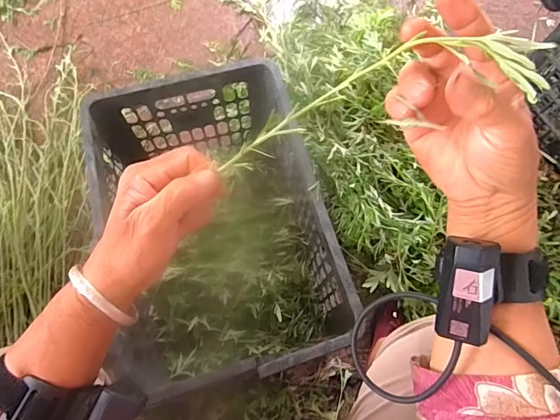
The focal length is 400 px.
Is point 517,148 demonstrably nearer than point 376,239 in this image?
Yes

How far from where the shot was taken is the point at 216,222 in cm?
74.0

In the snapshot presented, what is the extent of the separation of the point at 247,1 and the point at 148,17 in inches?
10.37

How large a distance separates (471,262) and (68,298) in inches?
10.93

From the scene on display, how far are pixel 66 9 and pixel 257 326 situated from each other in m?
0.967

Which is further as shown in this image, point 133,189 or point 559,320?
point 559,320

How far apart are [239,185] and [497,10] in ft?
2.814

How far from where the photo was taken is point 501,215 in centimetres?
28.4

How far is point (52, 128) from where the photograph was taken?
0.923m

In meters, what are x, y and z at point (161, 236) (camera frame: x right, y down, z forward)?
(-0.082, 0.018, 0.280)

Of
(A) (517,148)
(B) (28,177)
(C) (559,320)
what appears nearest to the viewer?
(A) (517,148)

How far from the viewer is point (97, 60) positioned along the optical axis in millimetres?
1006

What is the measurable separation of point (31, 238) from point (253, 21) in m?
0.741

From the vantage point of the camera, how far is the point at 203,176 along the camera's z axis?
0.961ft

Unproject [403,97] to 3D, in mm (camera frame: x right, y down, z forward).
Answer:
(81, -74, 266)

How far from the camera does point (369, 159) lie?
2.618 feet

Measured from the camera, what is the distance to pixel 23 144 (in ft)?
2.959

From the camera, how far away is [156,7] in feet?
3.496

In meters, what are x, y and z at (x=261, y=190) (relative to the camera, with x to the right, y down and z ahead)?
(-0.038, -0.040, 0.834)

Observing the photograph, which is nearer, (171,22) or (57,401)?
(57,401)

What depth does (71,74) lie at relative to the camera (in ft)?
3.197

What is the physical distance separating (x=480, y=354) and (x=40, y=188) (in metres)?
0.871

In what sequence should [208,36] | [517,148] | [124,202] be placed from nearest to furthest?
[517,148]
[124,202]
[208,36]
